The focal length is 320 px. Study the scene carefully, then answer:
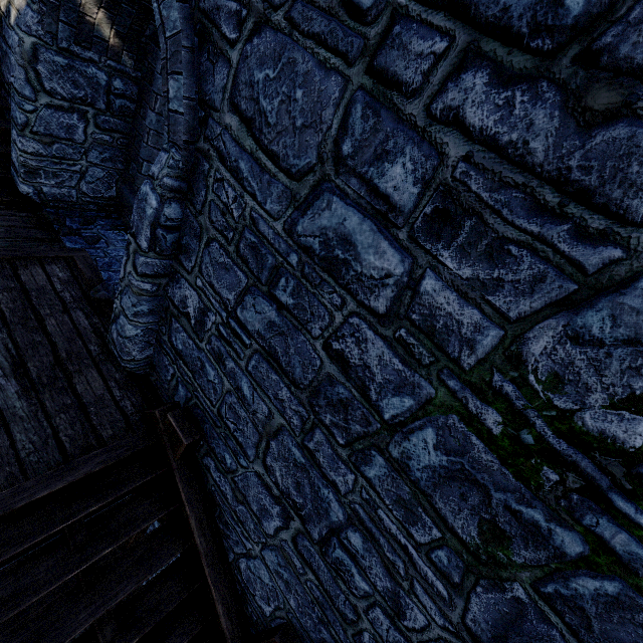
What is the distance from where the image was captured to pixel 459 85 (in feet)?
4.51

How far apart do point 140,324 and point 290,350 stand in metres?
1.91

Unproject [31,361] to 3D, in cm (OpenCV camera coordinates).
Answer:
(-298, 41, 331)

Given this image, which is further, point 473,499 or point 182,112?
point 182,112

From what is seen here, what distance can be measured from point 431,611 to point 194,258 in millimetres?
3041

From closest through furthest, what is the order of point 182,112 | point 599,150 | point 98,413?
point 599,150 < point 182,112 < point 98,413

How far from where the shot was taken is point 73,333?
12.3 ft

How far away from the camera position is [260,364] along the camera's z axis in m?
2.52

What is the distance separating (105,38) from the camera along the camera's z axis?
398 cm

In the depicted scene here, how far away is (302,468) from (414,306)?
61.2 inches

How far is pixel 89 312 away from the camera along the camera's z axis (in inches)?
159

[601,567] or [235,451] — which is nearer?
[601,567]

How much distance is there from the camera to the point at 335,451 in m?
2.21

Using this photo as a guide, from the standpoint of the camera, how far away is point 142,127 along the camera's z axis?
4.71 metres

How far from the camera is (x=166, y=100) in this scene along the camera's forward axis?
246cm

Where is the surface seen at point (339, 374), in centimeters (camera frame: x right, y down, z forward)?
(11, 34, 206)

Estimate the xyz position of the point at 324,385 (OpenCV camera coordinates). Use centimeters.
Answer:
(2, 43, 216)

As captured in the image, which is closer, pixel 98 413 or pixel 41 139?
pixel 98 413

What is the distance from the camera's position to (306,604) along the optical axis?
275 cm

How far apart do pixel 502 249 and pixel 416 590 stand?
82.7 inches

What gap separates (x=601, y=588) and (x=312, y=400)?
5.43ft

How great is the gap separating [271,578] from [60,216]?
563cm

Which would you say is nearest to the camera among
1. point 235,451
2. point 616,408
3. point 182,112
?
point 616,408
